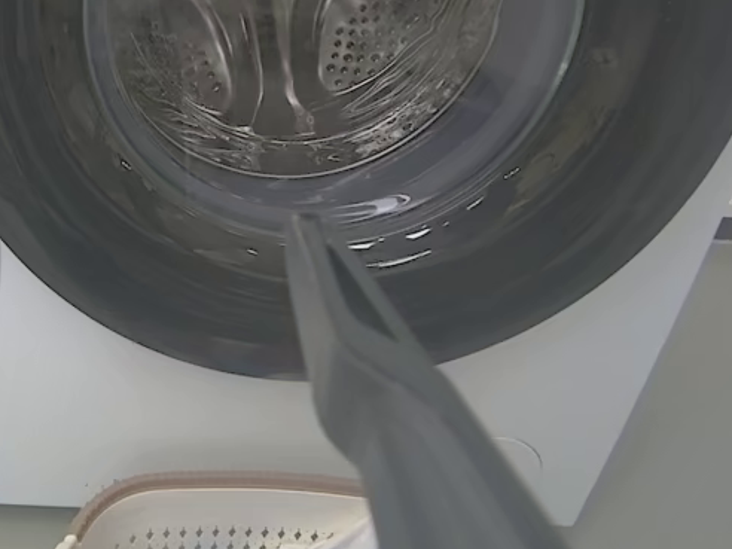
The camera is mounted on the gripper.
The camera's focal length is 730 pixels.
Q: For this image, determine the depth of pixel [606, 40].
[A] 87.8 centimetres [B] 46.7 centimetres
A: B
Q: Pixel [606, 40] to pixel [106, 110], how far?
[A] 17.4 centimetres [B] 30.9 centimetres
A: B
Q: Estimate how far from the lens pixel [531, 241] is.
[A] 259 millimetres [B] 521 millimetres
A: B
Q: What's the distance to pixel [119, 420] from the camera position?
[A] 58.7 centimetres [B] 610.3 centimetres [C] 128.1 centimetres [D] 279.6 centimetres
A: A
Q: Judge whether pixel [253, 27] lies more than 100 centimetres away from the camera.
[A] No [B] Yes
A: A
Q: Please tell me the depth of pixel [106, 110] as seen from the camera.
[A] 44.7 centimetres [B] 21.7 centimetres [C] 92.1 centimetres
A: A
